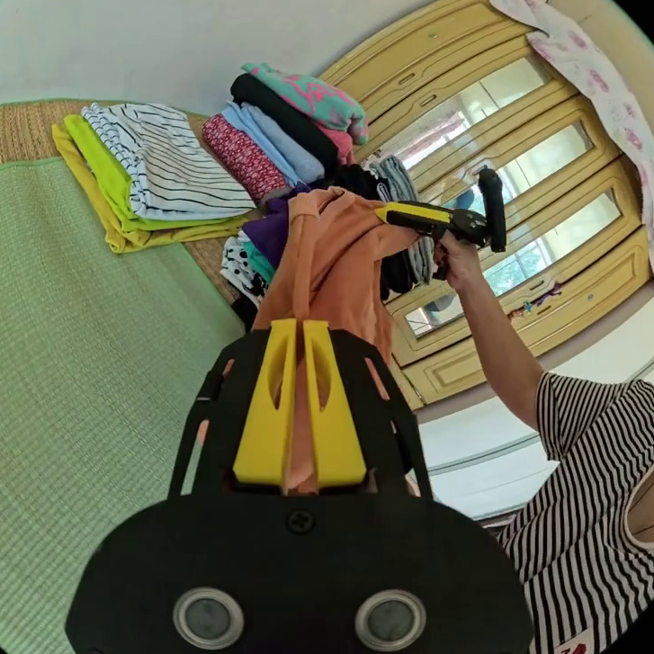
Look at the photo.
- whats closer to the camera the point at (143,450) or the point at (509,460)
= point at (143,450)
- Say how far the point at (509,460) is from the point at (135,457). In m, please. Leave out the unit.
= 2.348
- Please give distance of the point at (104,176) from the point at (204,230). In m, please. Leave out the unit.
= 0.239
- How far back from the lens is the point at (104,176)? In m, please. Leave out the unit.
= 0.284
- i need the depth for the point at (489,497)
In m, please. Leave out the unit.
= 1.788
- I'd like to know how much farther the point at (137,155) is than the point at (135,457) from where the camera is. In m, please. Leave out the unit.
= 0.051
